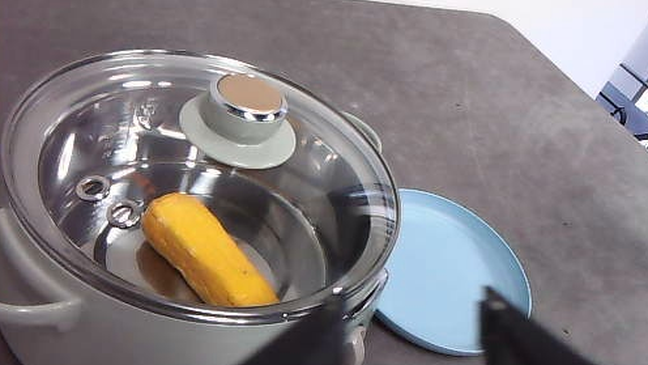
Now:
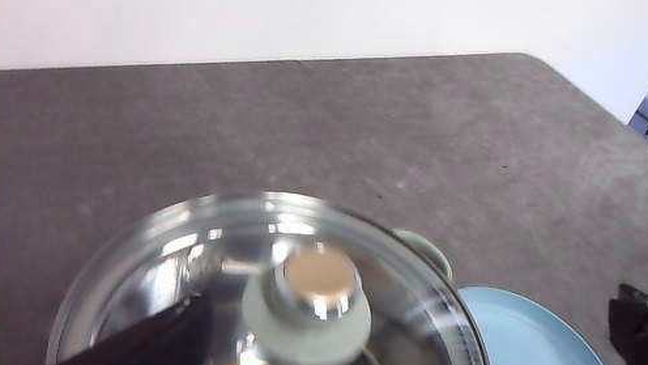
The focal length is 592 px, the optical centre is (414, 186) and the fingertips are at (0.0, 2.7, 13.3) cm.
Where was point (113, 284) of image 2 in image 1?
[68, 103]
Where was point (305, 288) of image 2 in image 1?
[236, 103]
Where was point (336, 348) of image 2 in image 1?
[261, 157]
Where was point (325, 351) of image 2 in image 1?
[250, 157]
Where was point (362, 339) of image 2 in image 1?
[285, 158]
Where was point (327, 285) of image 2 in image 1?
[256, 106]
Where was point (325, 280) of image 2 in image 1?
[255, 99]
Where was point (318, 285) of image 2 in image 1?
[248, 104]
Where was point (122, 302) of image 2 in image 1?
[76, 122]
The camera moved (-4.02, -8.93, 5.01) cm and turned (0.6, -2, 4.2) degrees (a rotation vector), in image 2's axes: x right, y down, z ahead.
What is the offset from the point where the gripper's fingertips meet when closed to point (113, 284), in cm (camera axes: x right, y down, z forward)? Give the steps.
Same point in image 1: (68, 103)
Lens distortion: small
With the camera's turn undone = (68, 103) rotated by (-0.6, 2, -4.2) degrees = (91, 135)
Parallax in y = 135 - 284 = -149 px
Pixels from centre = 135 - 186 = -51 px
Depth = (focal length * move down - pixels from centre * move ahead) / parallax = (592 * (-8.93) - (-51) * 5.01) / (-149) = (-5286.56 - (-255.51)) / (-149) = -5031.05 / (-149) = 33.8 cm
Right of the camera = (x - centre x) * depth / focal length = (113 - 414) * 33.8 / 592 = -17.2 cm
Down from the camera = (y - centre y) * depth / focal length = (284 - 186) * 33.8 / 592 = 5.6 cm
From the fingertips = (right, down, depth) - fingertips = (-17.2, 5.6, 33.8) - (0.0, 2.7, 13.3) = (-17.2, 2.9, 20.5) cm
Between the fingers? no
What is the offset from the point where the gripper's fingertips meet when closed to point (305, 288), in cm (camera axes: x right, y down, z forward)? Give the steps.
Same point in image 1: (236, 103)
Lens distortion: small
With the camera's turn undone = (236, 103) rotated by (-0.6, 2, -4.2) degrees = (253, 122)
Parallax in y = 122 - 288 = -166 px
Pixels from centre = 122 - 186 = -64 px
Depth = (focal length * move down - pixels from centre * move ahead) / parallax = (592 * (-8.93) - (-64) * 5.01) / (-166) = (-5286.56 - (-320.64)) / (-166) = -4965.92 / (-166) = 29.9 cm
Right of the camera = (x - centre x) * depth / focal length = (305 - 414) * 29.9 / 592 = -5.5 cm
Down from the camera = (y - centre y) * depth / focal length = (288 - 186) * 29.9 / 592 = 5.2 cm
From the fingertips = (right, down, depth) - fingertips = (-5.5, 5.2, 29.9) - (0.0, 2.7, 13.3) = (-5.5, 2.5, 16.6) cm
Between the fingers? no
